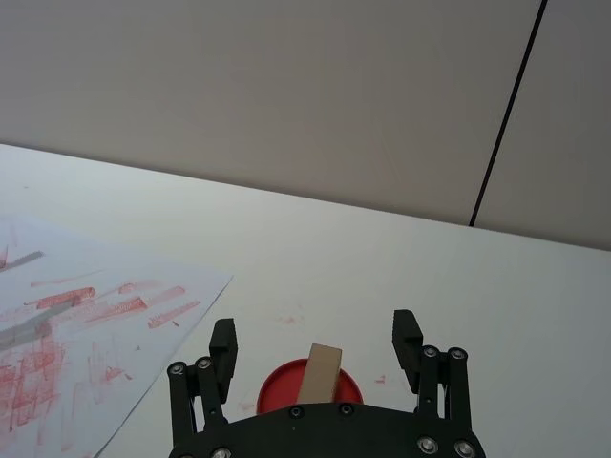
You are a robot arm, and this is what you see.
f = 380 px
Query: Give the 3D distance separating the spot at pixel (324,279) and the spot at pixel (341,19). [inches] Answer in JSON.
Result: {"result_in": 9.8}
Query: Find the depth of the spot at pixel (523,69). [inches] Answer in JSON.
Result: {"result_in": 13.6}
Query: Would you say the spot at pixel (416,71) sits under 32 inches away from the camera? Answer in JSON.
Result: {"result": true}
